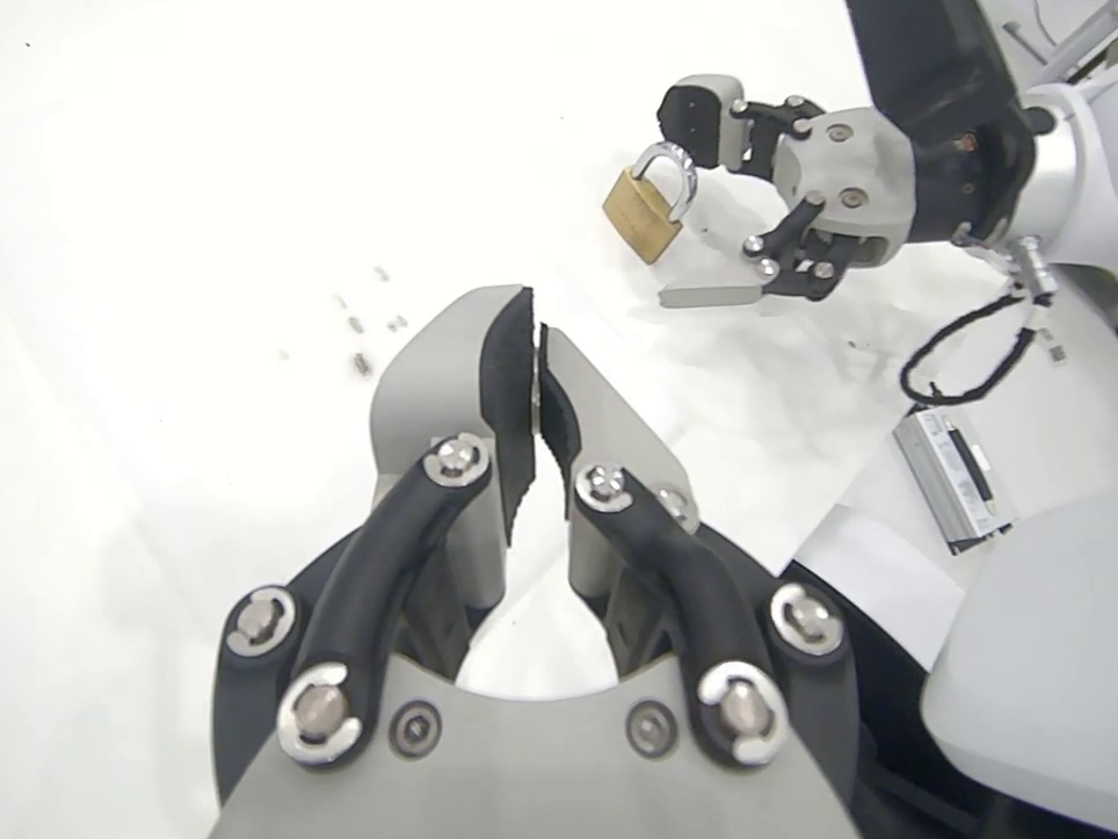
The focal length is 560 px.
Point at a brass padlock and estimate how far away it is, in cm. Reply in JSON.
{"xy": [636, 207], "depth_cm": 29.8}
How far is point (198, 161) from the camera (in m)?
0.261
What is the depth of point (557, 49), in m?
0.376
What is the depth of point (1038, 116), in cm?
21.9
